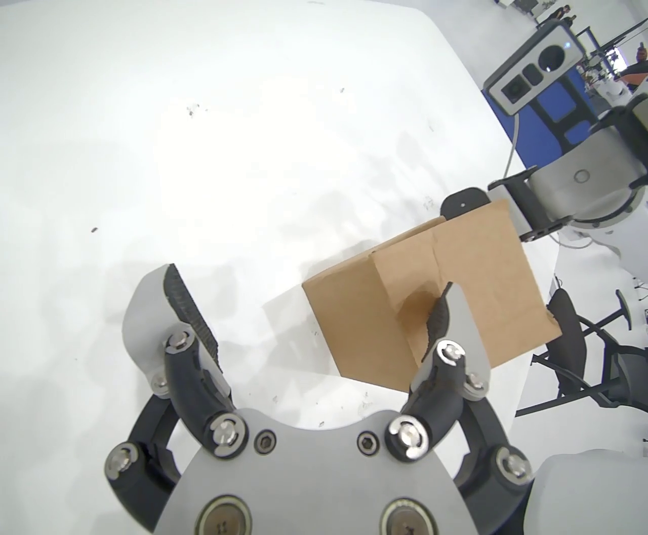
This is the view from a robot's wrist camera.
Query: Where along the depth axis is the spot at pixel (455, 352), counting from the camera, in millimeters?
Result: 81
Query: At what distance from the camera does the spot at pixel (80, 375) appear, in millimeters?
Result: 116
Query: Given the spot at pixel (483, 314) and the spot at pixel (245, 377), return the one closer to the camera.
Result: spot at pixel (483, 314)
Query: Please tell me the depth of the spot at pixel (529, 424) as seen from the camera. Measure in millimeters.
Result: 1539
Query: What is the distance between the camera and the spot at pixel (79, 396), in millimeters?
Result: 113
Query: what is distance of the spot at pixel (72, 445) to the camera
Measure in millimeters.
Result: 106
